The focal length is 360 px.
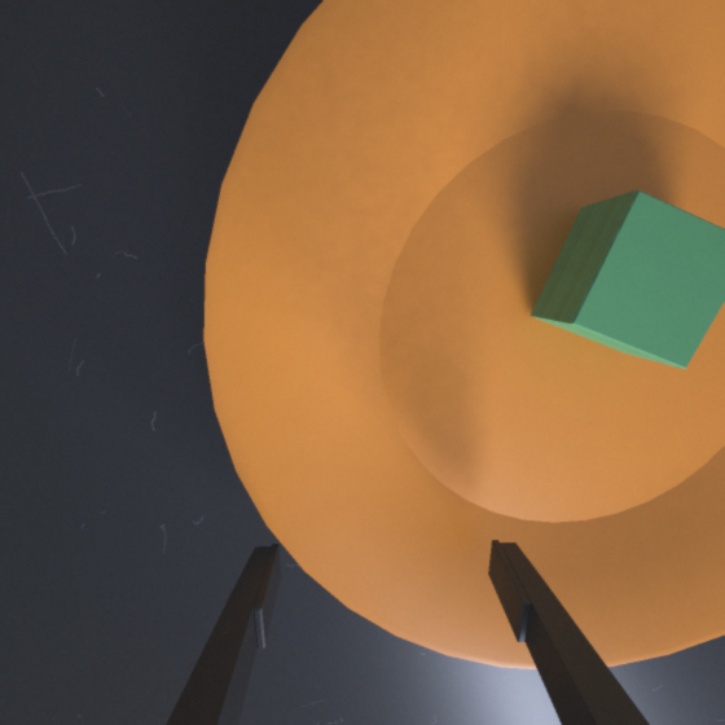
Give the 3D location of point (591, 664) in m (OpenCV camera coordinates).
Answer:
(0.054, 0.071, 0.085)

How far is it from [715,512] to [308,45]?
205mm

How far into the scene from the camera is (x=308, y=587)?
0.491 ft

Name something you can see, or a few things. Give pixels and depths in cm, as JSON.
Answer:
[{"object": "plate", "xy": [433, 338], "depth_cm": 12.4}, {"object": "block", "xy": [637, 278], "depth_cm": 9.7}]

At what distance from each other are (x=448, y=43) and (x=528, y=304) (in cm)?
7.8

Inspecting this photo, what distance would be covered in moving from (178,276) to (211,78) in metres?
0.060

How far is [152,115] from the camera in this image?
0.111 m

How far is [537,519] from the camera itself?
5.55 inches

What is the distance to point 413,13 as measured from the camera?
0.306 feet

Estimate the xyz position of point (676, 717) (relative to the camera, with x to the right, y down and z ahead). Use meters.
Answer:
(0.148, 0.168, 0.172)

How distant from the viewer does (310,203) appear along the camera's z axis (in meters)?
0.105

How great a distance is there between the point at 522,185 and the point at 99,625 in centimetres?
23.2

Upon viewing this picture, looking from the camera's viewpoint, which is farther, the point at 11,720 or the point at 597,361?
the point at 11,720

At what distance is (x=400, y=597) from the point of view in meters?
0.132

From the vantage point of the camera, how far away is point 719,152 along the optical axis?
0.114 metres

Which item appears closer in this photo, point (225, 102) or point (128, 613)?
point (225, 102)

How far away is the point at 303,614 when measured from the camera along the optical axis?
0.500 feet
